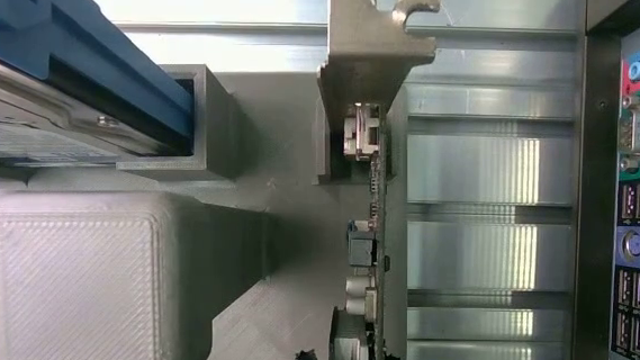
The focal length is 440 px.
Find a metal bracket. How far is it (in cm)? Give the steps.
Pixel: (372, 55)
Endpoints: (328, 53), (427, 63)
Size in pixels = √((427 − 328)² + (63 − 53)²) = 100 px
True size ≈ 1.8 cm
Distance = focal length × true size / size in pixels = 440 × 1.8 / 100 = 7.9 cm
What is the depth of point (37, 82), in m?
0.083
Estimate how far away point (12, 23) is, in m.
0.071
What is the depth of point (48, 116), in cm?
10.5
